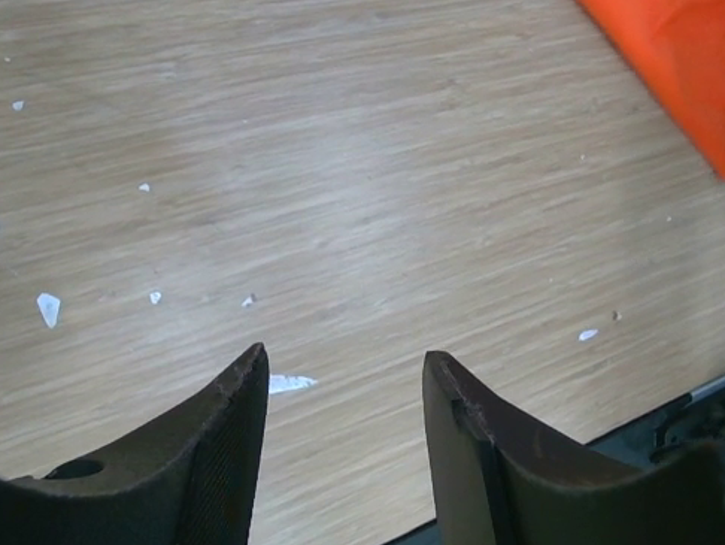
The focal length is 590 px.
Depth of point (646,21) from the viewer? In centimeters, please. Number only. 36.3
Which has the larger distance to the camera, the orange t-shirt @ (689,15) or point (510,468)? orange t-shirt @ (689,15)
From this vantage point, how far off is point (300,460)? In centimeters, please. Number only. 34.7
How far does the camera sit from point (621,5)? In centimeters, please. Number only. 35.3
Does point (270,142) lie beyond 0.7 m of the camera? no
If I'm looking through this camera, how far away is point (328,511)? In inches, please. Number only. 14.4
